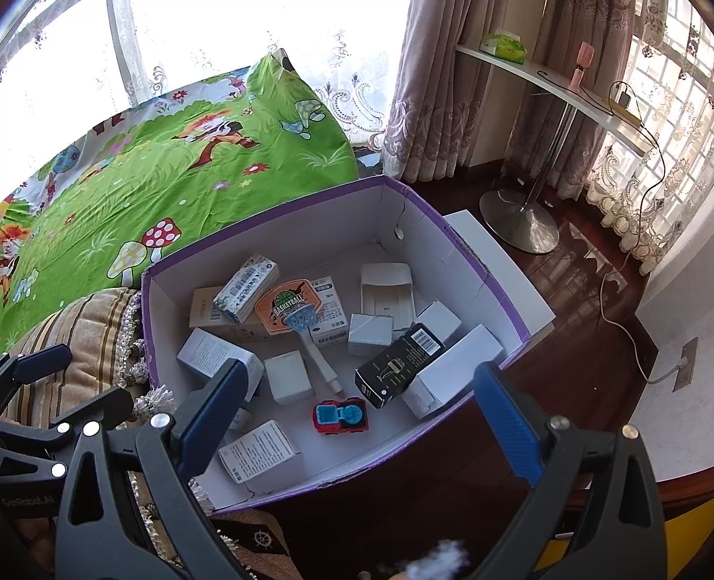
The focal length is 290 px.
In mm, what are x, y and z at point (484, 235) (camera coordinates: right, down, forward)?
(208, -88, 428)

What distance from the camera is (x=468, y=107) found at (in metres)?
0.919

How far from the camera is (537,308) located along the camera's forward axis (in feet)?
1.176

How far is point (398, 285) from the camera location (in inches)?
13.59

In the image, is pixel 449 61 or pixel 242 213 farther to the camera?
pixel 449 61

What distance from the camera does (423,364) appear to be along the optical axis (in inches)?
10.10

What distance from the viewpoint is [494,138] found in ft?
3.849

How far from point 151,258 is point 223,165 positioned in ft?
0.580

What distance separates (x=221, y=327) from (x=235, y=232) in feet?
0.334

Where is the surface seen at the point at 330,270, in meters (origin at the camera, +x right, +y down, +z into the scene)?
(-0.035, -0.026, 0.378)

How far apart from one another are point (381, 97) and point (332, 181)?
0.904m

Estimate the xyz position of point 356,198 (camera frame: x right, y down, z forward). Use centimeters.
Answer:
(0.0, -10.7, 32.4)

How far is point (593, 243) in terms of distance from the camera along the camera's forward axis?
1.226 metres

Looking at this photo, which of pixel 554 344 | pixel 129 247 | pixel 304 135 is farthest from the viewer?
pixel 554 344

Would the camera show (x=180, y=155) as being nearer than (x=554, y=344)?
Yes

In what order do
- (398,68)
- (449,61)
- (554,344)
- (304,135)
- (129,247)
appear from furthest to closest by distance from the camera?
1. (554,344)
2. (398,68)
3. (449,61)
4. (304,135)
5. (129,247)

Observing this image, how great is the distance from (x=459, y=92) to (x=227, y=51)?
812mm

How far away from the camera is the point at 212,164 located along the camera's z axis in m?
0.357

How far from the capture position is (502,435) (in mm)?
78

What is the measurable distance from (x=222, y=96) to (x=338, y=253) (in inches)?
20.97

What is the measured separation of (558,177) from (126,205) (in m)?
1.746

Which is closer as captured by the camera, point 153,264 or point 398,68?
point 153,264

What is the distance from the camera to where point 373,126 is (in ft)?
3.503
